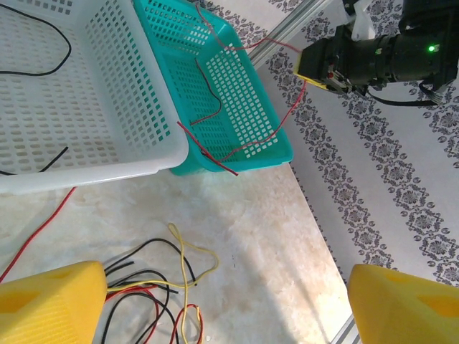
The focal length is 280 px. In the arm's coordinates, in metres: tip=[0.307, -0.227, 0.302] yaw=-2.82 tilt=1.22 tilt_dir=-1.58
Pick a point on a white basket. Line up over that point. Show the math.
White basket: pixel (105, 107)
Where the gripper would land: (27, 342)
Offset right in the picture ≈ -0.015 m, ignoring height (the point only appears right of the landing spot because of the viewpoint)
Offset up in the picture ≈ 0.309 m
Picture right, in the arm's axes = (cos(yaw), sin(yaw)) = (cos(-2.82), sin(-2.82)) = (-0.949, -0.316)
Picture up, in the arm's axes = (-sin(yaw), cos(yaw)) = (0.316, -0.949)
Move = offset right · picture right + offset up · picture up = -0.015 · (-0.949, -0.316) + 0.309 · (0.316, -0.949) = (0.112, -0.289) m
Target = tip + move = (0.307, -0.227) + (0.112, -0.289) = (0.419, -0.516) m
Length of the move = √(0.112² + (-0.289)²) = 0.310 m
Lined up before moving (within 0.02 m)? 0.310 ≥ 0.02, so no
